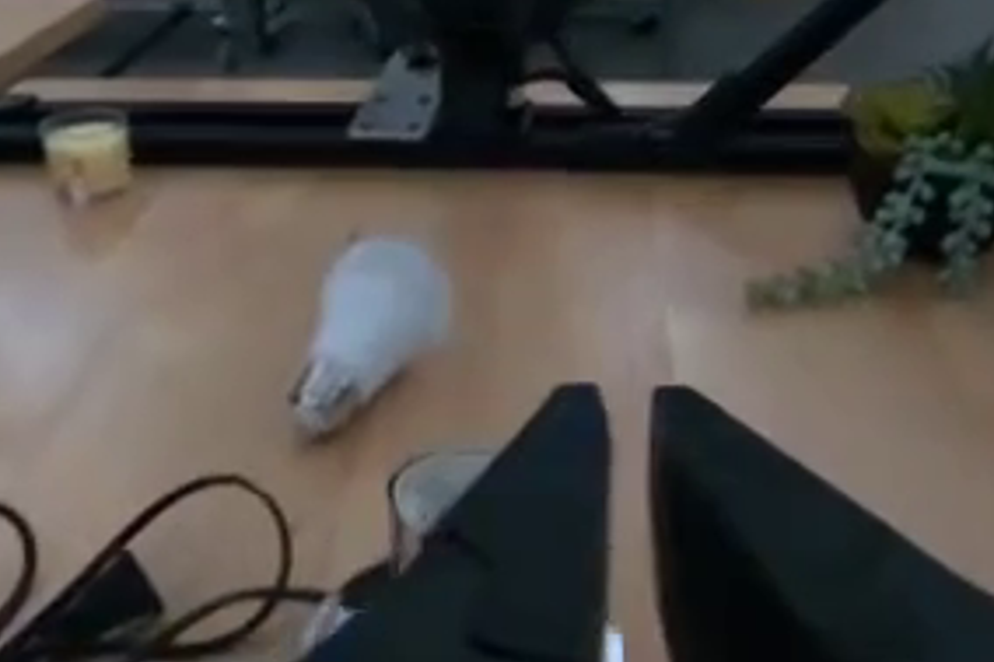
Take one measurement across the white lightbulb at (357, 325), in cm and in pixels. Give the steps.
Real span: about 7.2 cm
Edge pixels: (305, 369), (434, 262)
Span in pixels = sqrt((434 - 305)^2 + (369 - 262)^2) = 168 px
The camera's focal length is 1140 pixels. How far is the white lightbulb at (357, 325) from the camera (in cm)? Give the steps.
Depth = focal length * real span / span in pixels = 1140 * 7.2 / 168 = 48.9 cm
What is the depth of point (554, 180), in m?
0.701
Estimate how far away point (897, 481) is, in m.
0.437
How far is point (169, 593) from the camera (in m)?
0.387
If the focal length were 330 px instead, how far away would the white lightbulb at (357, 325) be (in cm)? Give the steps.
Depth = focal length * real span / span in pixels = 330 * 7.2 / 168 = 14.1 cm
